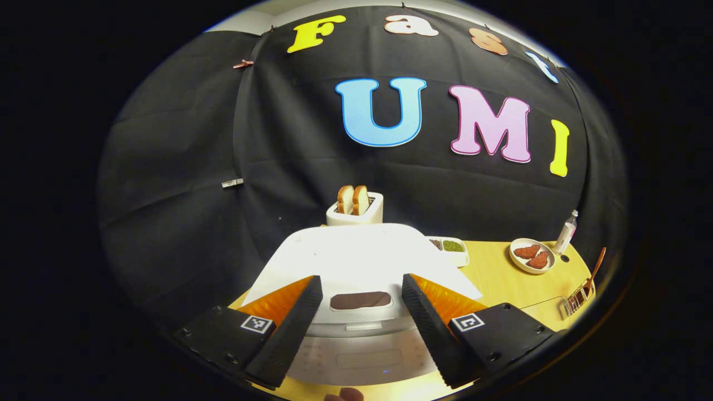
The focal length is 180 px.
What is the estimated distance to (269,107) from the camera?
0.590 m

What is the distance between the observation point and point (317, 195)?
71.5cm

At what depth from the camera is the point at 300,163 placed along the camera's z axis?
0.670 m

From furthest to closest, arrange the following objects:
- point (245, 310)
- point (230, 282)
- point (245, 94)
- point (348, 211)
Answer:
1. point (230, 282)
2. point (245, 94)
3. point (348, 211)
4. point (245, 310)

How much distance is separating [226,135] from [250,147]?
0.142 m

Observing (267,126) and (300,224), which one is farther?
(300,224)

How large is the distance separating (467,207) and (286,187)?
2.409 ft

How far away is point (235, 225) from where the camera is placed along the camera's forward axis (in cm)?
69.5

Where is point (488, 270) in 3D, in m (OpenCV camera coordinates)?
(0.383, 0.218, 0.378)

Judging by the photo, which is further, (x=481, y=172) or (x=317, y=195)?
(x=317, y=195)

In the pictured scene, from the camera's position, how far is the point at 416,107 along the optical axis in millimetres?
495

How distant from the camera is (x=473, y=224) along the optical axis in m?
0.562

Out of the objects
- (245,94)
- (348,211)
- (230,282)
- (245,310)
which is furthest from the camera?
(230,282)

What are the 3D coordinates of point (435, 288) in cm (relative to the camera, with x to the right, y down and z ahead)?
(6.3, 7.6, 11.9)

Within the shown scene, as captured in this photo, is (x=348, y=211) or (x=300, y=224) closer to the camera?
(x=348, y=211)

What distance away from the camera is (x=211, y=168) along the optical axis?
0.549 meters

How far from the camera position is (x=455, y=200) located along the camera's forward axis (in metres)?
0.570

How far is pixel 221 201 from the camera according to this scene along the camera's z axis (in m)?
0.615

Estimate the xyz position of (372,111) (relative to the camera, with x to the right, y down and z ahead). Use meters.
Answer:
(0.053, -0.369, 0.536)

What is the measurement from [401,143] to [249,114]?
0.687 metres

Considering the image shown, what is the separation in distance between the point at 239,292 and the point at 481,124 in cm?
135.8

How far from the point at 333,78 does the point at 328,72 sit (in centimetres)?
4.5

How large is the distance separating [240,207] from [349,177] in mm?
546
